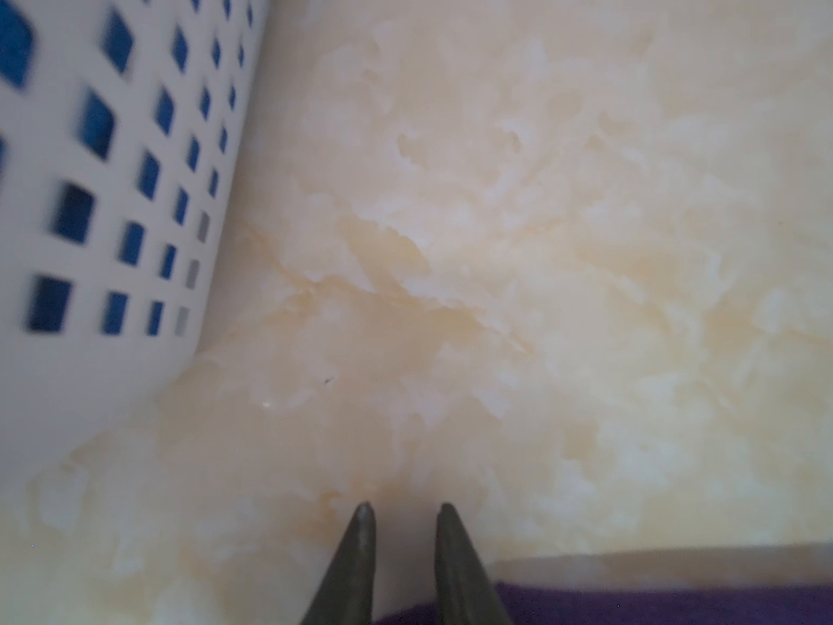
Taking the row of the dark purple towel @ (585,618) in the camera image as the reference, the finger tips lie above it.
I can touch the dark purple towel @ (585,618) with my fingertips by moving 0.048 m to the right, 0.018 m down and 0.011 m back.
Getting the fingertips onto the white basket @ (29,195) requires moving 0.045 m to the left, 0.081 m up and 0.015 m back.
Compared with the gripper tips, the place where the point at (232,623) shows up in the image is lower.
